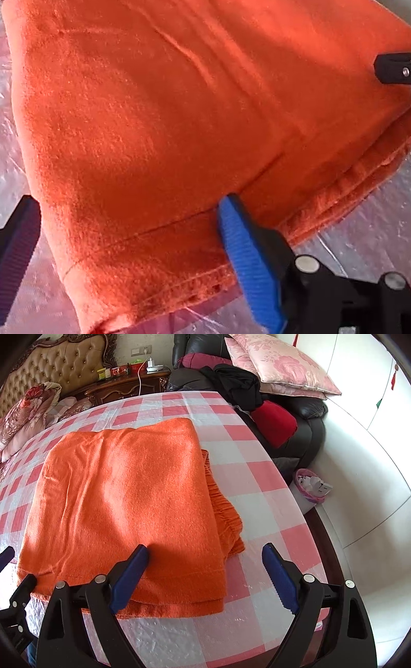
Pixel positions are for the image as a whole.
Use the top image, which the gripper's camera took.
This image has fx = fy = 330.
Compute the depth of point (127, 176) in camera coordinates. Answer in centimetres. 14.1 centimetres.
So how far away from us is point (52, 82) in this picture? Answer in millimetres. 165 millimetres.
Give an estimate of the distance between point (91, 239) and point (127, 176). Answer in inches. 1.3 inches.
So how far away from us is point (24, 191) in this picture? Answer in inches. 6.2 inches.
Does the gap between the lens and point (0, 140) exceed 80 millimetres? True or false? True.
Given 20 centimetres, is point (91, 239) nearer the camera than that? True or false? True.
